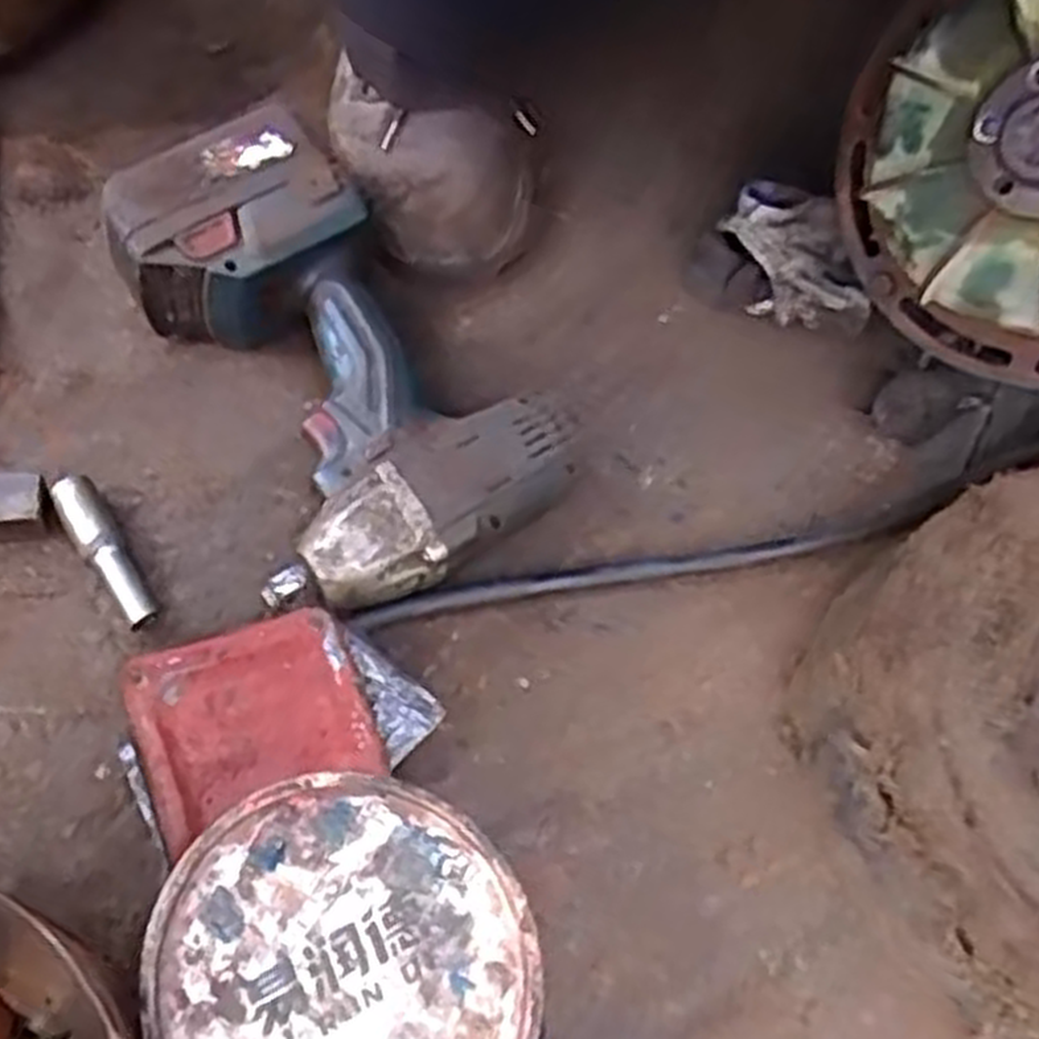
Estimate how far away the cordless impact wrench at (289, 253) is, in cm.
50.4
